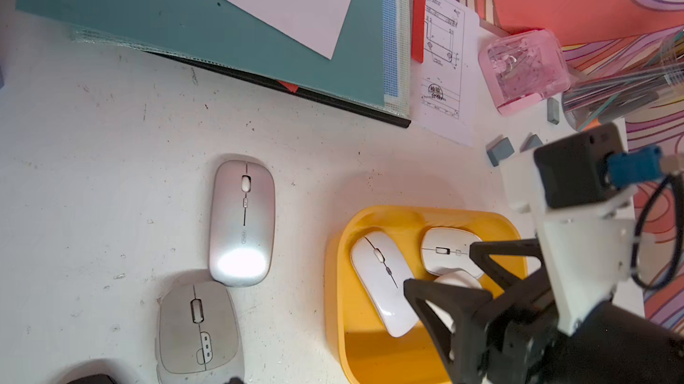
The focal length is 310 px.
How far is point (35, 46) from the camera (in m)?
0.251
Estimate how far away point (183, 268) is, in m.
0.278
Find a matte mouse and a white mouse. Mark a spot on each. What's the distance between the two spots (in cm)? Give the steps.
Matte mouse: at (242, 210), depth ≈ 28.3 cm
White mouse: at (376, 256), depth ≈ 32.9 cm
Offset in the image plane ≈ 13.3 cm
Depth offset = 32.9 − 28.3 = 4.6 cm
Distance = √(offset in the image plane² + depth offset²) = √(13.3² + 4.6²) = 14.1 cm
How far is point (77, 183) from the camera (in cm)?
25.3
